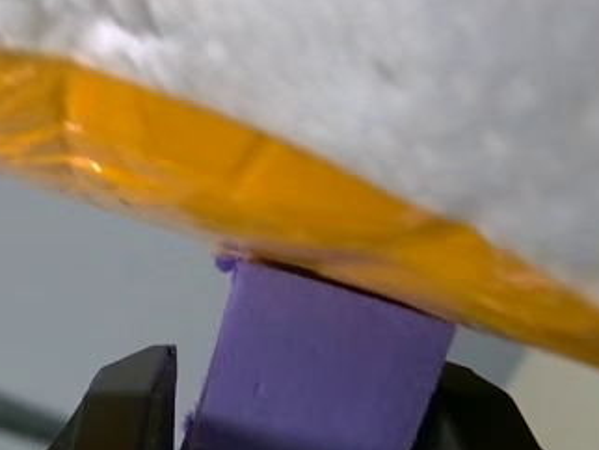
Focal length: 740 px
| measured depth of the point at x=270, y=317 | 7.6 centimetres |
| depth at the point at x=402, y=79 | 4.6 centimetres |
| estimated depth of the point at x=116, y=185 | 6.2 centimetres |
